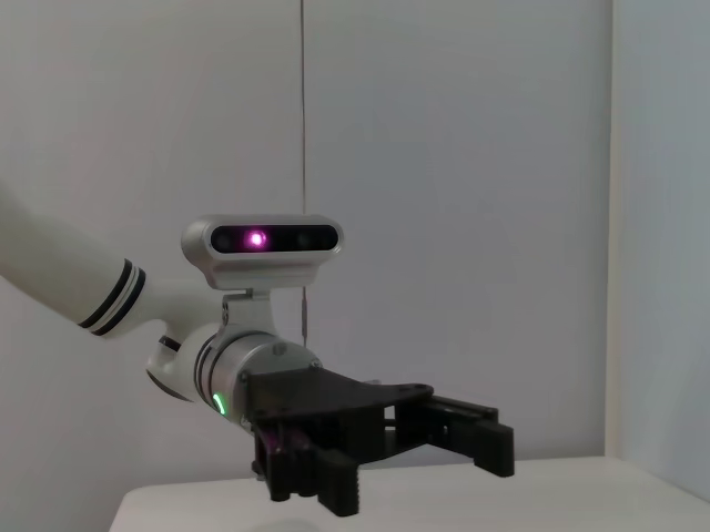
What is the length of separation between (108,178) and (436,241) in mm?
362

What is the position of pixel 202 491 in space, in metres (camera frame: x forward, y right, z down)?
(0.695, -0.164, 0.230)

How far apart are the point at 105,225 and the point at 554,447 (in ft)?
1.89

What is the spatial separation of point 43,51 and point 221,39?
174 millimetres

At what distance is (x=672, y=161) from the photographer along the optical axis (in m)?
0.72

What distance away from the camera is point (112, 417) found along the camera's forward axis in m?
0.71

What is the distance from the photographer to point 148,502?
26.08 inches

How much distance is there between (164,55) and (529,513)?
590mm

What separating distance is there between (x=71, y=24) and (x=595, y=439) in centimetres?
75.2

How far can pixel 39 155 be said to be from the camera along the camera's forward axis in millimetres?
679

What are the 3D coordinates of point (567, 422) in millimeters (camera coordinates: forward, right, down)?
(827, 251, 190)

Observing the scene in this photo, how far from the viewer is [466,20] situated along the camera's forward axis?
0.77 metres

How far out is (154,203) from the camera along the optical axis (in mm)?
707

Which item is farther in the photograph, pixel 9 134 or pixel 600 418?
pixel 600 418

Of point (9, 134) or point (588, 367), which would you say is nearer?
point (9, 134)

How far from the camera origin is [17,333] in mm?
682

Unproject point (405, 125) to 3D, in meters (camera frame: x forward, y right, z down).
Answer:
(0.760, 0.049, -0.161)

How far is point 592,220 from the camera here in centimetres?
82.0

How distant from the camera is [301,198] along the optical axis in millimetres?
740

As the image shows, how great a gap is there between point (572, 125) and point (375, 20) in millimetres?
266
